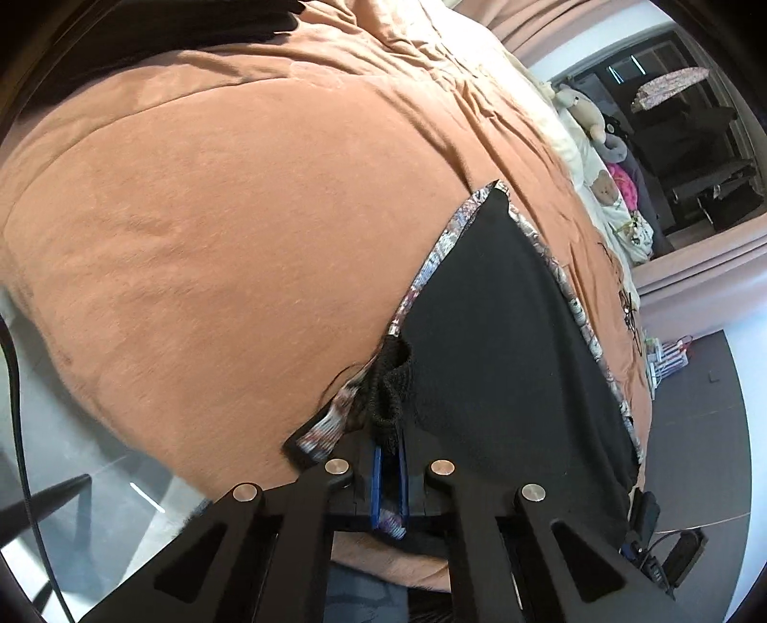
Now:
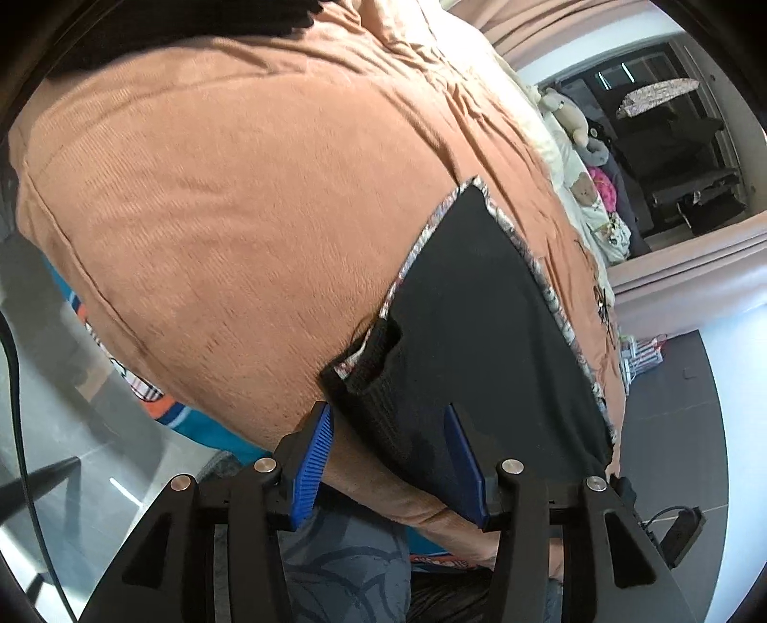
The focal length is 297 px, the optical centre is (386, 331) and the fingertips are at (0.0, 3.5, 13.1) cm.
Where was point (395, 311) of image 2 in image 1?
[405, 329]
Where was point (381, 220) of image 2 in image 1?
[371, 239]
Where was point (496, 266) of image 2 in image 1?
[519, 276]
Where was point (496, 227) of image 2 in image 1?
[519, 233]
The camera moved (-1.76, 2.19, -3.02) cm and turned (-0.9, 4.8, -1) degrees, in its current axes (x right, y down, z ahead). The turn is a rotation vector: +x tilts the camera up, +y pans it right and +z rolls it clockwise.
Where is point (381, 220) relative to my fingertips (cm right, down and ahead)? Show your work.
Match in image 1: (371, 239)
Lens distortion: small
With the camera's turn undone = (371, 239) rotated by (0.9, -4.8, 1) degrees = (347, 233)
Shift in x = 347 − 381 = -34 px
Pixels from centre = 347 − 386 = -39 px
Depth = (focal length × move right − pixels from centre × move ahead) ÷ shift = (297 × (-1.76) − (-39) × (-3.02)) ÷ (-34) = (-522.72 − 117.78) ÷ (-34) = -640.5 ÷ (-34) = 18.8 cm
Right of the camera ≈ -0.3 cm
Down from the camera ≈ -7.5 cm
Offset = (right, down, depth) − fingertips = (-0.3, -7.5, 18.8) − (0.0, 3.5, 13.1) = (-0.3, -11.0, 5.7) cm
Between the fingers? no
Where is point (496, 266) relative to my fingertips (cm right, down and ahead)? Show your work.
Match in image 1: (519, 276)
Lens distortion: too large to triangulate
Depth by eye ≈ 26.8 cm
Right of the camera ≈ 10.7 cm
Down from the camera ≈ -6.4 cm
Offset = (right, down, depth) − fingertips = (10.7, -6.4, 26.8) − (0.0, 3.5, 13.1) = (10.7, -9.9, 13.7) cm
Between the fingers? no
